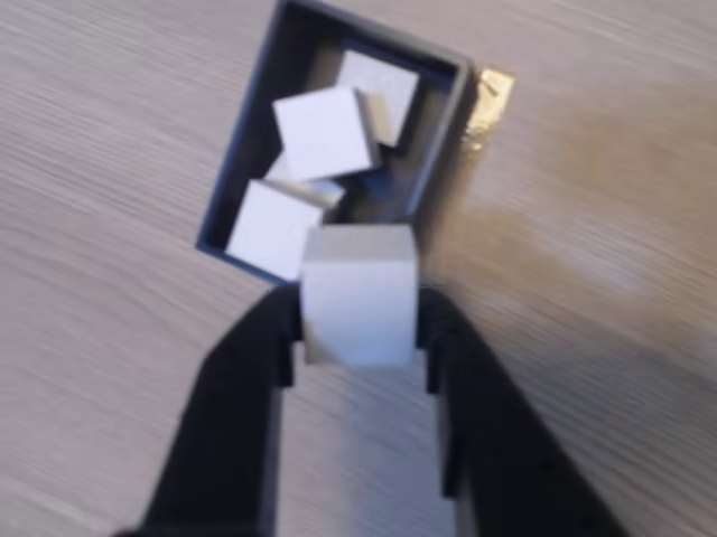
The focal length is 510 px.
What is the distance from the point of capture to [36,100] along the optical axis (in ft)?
0.60

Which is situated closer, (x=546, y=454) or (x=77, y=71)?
(x=546, y=454)

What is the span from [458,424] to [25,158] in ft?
0.69

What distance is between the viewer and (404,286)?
0.391ft

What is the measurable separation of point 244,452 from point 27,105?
19.5cm

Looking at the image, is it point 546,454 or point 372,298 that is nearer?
point 546,454

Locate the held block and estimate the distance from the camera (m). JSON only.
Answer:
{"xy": [359, 294], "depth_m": 0.120}

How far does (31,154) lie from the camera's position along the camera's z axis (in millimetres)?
189

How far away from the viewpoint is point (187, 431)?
81 millimetres

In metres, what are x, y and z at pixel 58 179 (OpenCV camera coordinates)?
(-0.125, -0.032, 0.191)

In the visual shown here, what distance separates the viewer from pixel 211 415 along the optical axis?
0.277 feet

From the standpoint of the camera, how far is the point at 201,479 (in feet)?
0.23

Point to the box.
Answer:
(439, 147)

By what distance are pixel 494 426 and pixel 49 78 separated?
0.21 meters

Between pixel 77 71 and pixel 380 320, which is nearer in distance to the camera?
pixel 380 320

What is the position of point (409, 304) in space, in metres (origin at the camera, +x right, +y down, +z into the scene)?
(0.015, 0.012, 0.120)

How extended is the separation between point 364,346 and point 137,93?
135 mm

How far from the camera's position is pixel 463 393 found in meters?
0.09

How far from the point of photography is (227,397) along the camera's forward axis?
89 mm
